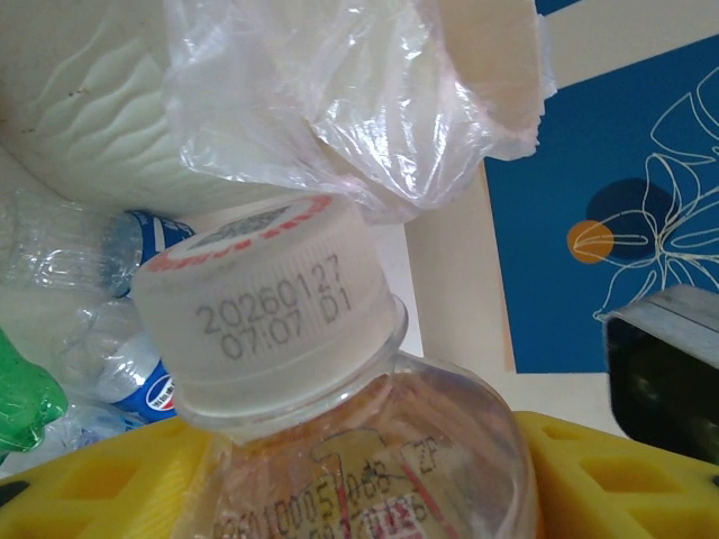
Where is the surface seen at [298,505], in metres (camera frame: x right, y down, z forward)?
(-0.009, 0.033, 0.062)

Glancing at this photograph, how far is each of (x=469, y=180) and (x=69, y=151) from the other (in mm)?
236

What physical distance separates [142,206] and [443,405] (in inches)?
11.88

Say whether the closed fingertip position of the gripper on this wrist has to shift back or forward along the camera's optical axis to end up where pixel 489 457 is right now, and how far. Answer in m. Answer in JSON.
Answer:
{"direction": "back", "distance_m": 0.025}

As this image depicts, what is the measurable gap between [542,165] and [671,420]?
613mm

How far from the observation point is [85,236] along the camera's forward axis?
0.916ft

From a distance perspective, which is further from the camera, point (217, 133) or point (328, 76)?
point (217, 133)

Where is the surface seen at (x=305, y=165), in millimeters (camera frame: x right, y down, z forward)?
(-23, -43, 184)

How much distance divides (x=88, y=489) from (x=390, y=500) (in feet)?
0.153

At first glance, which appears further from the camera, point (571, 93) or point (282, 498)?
point (571, 93)

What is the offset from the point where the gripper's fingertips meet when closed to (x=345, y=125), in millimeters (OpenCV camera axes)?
(-7, -86, 65)

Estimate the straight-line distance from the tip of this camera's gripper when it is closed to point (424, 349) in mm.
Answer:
711

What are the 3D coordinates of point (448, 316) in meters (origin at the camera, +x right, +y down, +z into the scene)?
(0.152, 0.081, 0.756)

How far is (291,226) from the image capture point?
70mm

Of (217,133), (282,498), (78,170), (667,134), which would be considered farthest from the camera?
(667,134)

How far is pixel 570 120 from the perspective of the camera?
0.634 metres

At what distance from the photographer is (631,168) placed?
1.951ft

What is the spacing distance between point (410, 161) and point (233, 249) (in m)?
0.129

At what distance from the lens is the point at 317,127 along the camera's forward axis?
0.517 ft

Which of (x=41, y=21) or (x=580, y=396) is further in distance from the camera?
(x=580, y=396)

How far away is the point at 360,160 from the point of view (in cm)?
17.6

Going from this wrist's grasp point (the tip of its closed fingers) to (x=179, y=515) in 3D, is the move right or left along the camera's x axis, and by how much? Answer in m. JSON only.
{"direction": "left", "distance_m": 0.029}

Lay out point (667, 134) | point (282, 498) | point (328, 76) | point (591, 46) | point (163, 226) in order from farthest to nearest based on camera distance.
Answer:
point (591, 46) → point (667, 134) → point (163, 226) → point (328, 76) → point (282, 498)

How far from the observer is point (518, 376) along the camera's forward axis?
0.697m

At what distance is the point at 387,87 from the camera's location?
149 millimetres

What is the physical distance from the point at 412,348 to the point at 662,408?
0.591m

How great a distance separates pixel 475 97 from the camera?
0.550 feet
